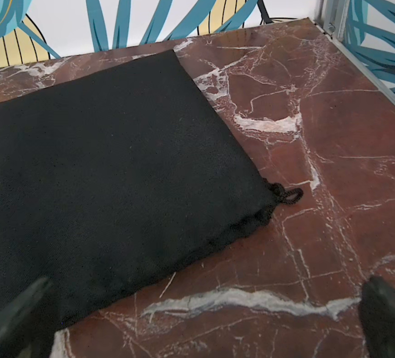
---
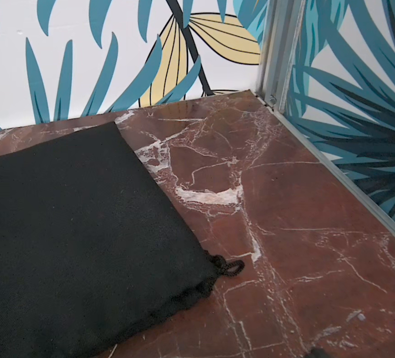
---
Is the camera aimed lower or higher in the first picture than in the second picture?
lower
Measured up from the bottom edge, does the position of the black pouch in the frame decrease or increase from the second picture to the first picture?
increase
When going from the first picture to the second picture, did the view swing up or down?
up
